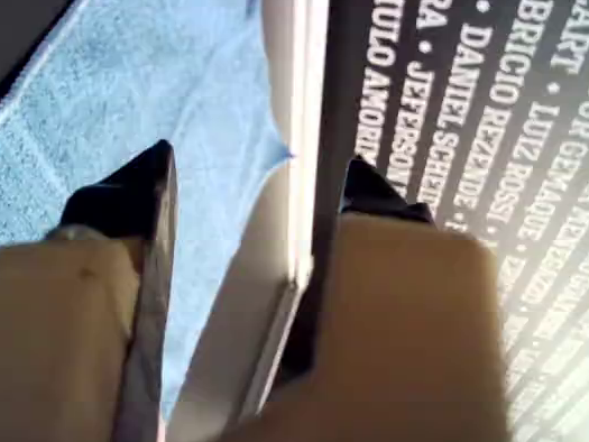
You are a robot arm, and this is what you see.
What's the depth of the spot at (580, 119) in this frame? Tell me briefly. I'd estimate 608 mm.
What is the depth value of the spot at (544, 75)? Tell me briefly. I'd say 581 mm.
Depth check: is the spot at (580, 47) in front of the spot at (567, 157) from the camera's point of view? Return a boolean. True
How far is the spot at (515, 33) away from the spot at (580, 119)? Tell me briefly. About 121 mm.
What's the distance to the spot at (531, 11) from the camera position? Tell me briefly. 536 mm.
